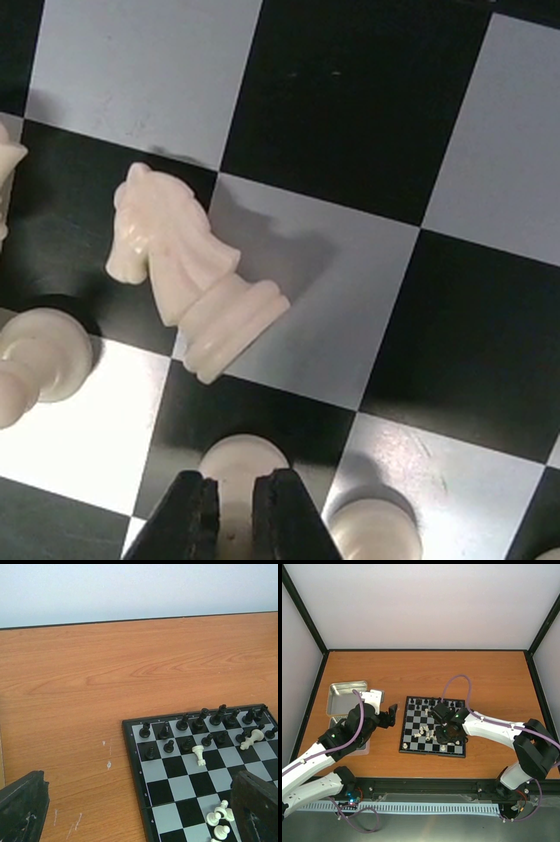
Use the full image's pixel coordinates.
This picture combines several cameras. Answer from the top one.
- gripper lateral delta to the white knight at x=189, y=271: Left 0.8 cm.
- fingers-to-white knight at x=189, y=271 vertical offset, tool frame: Up 2.8 cm.
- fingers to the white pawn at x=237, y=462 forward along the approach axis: 1.2 cm.
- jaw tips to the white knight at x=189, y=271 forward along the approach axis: 1.5 cm.
